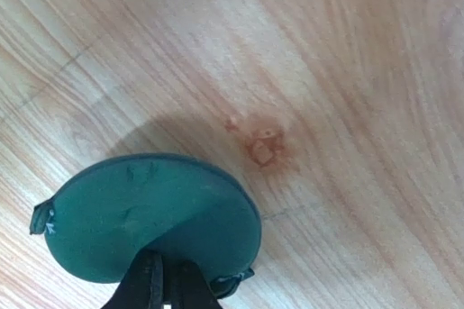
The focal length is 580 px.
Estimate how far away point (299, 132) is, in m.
0.122
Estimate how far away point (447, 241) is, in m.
0.126
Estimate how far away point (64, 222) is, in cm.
13.3
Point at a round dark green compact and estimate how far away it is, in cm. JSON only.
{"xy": [158, 202], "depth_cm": 12.7}
